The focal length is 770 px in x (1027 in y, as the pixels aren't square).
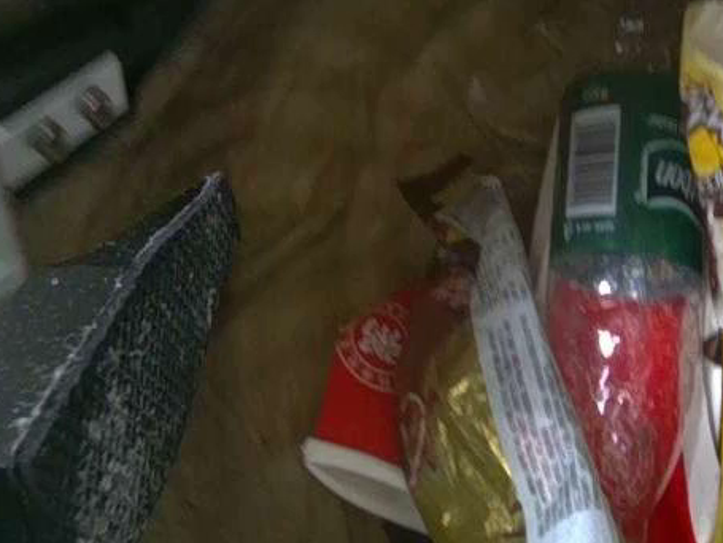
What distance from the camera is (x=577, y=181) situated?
0.938ft

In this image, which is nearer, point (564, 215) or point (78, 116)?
point (78, 116)

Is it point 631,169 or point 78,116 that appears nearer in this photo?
point 78,116

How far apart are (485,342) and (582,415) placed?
0.042m

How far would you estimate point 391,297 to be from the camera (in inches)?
12.04

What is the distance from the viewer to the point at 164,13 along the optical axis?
0.596ft

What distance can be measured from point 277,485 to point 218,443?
2.6 centimetres

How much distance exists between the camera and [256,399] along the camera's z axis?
0.927ft

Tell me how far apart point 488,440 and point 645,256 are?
0.076 meters

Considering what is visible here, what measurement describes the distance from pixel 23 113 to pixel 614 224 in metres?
0.196

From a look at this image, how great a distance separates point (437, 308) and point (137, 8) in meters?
0.151

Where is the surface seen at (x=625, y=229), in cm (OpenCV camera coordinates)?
(9.7, -1.1, 27.6)

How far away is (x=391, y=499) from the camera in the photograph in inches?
11.83

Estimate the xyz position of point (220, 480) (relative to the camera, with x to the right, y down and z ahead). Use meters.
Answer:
(-0.045, 0.051, 0.270)

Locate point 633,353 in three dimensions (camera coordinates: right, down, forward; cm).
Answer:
(10.0, 2.3, 27.7)

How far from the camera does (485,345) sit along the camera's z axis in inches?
11.01

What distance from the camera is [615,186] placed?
0.912 ft

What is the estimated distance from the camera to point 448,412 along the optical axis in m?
0.280

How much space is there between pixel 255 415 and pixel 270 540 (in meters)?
0.032

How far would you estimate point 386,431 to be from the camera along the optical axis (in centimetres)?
29.6

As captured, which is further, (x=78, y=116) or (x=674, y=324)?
(x=674, y=324)
